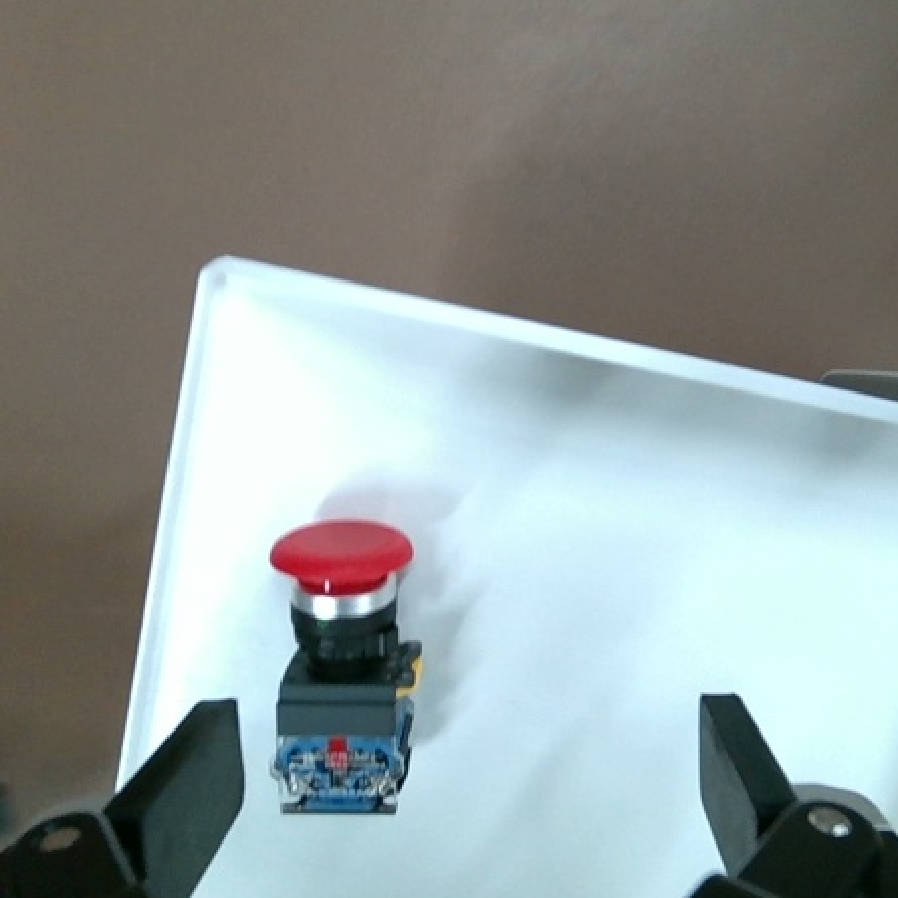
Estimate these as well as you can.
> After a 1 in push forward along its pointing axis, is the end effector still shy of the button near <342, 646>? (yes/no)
Yes
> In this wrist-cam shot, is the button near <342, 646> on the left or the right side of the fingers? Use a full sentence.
Horizontally, the button near <342, 646> is offset from the gripper to the left.
